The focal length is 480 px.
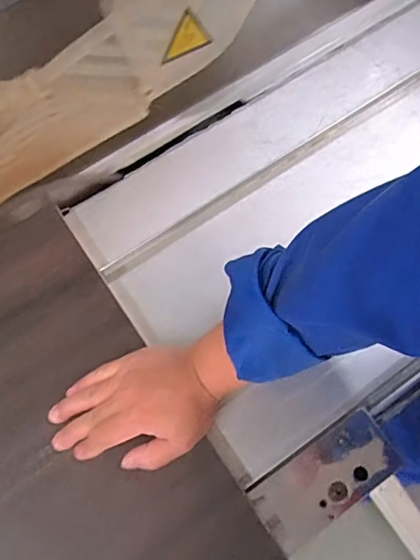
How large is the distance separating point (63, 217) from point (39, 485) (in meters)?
0.289

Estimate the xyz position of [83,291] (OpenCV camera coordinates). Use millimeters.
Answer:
(-133, 13, 526)

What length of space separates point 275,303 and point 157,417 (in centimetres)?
16.8

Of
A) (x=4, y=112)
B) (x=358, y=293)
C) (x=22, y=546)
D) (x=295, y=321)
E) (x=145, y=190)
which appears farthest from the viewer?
(x=145, y=190)

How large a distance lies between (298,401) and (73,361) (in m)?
0.240

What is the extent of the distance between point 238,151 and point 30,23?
36.1 centimetres

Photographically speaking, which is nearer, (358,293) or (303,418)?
(358,293)

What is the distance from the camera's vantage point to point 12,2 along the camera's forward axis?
0.677 meters

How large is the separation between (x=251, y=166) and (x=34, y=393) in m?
0.360

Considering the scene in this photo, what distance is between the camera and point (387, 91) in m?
0.630

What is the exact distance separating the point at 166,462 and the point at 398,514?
0.275m

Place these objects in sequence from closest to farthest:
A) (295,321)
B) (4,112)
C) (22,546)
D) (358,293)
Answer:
1. (358,293)
2. (295,321)
3. (4,112)
4. (22,546)

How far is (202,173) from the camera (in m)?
0.603

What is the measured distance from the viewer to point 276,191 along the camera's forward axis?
0.580 meters

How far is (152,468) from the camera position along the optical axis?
45.3 cm

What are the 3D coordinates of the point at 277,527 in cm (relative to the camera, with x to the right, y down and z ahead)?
(6.9, 24.6, 47.0)

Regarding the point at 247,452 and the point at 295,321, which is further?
the point at 247,452

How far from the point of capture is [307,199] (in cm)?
58.0

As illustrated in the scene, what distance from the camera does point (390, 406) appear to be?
508 mm

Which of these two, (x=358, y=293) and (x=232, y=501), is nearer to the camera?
(x=358, y=293)

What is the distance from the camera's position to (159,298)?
553mm

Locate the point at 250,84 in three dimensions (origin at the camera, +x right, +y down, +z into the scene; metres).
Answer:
(0.054, -0.253, 0.630)

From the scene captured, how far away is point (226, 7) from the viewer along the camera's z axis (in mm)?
459
